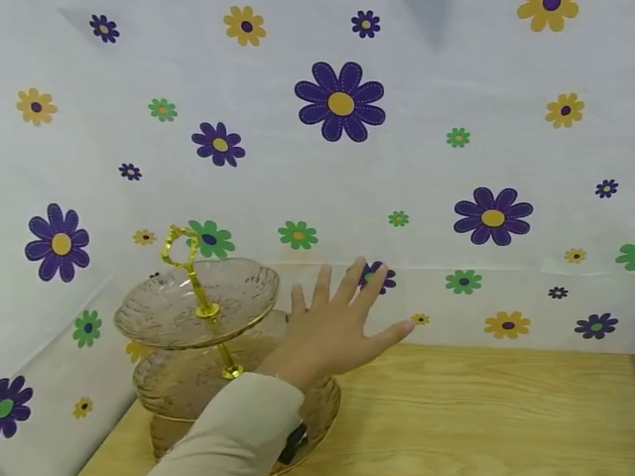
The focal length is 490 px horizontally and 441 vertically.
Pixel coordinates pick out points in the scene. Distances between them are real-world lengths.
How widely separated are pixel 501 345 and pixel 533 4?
0.519 meters

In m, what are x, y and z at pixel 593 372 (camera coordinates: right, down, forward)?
(0.404, 0.222, 0.643)

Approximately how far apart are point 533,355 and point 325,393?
1.052 ft

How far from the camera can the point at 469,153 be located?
0.546 metres

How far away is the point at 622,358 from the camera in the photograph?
0.650m

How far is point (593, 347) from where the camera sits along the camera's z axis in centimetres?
67.2

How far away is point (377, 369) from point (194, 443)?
0.406 m

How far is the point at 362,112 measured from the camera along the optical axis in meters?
0.552

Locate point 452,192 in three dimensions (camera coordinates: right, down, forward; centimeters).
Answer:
(16.4, -6.3, 58.2)

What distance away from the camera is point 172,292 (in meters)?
0.592

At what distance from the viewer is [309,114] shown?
0.570m

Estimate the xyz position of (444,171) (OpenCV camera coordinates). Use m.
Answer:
(0.149, -0.089, 0.567)

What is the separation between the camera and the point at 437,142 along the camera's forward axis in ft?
1.800

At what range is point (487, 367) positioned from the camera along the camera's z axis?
2.263 feet

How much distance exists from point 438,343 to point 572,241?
28.5cm

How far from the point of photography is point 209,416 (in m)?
0.376
